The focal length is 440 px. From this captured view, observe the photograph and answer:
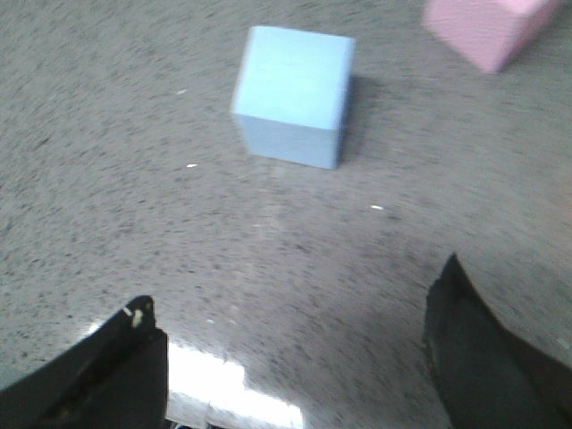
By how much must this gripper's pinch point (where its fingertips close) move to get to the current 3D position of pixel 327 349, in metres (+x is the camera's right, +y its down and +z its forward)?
(0.023, 0.054, 0.145)

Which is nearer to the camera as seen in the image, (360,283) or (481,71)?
(360,283)

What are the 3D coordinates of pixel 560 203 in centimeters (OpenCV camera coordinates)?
(17.3, -0.1, 27.7)

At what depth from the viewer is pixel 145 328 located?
10.1 cm

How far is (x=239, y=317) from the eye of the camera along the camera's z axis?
27.1 cm

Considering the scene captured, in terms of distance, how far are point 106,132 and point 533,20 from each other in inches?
11.32

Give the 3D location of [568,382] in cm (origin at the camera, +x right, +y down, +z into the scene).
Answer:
(4.6, 2.9, 7.1)

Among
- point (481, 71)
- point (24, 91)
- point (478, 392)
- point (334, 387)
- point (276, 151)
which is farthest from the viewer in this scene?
point (24, 91)

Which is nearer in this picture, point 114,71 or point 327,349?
point 327,349

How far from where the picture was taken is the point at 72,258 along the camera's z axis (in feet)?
0.952

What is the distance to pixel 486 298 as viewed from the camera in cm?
26.3

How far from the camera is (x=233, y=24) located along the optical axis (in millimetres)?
338

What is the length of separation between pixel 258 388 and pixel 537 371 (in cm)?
20.8

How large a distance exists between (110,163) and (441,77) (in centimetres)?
23.9

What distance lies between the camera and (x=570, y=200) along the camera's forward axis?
27.7 cm

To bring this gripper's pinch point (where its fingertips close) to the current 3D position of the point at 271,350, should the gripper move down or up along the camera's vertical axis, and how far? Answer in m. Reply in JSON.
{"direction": "down", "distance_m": 0.056}

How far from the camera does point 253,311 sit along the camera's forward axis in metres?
0.272

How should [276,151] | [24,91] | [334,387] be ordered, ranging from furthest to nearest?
[24,91] → [276,151] → [334,387]

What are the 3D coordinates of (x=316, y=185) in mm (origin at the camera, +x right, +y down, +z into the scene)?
(22, -13, 293)

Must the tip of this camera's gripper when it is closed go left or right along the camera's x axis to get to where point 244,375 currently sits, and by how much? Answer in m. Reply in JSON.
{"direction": "left", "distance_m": 0.026}

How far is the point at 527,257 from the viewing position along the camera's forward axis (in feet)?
0.881

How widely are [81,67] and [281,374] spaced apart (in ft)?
0.861

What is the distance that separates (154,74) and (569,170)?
0.291 m

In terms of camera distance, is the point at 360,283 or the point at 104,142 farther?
the point at 104,142

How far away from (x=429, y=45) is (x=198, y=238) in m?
0.213

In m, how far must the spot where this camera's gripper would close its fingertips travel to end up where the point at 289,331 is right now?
0.157

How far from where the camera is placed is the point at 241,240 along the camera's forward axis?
0.286 meters
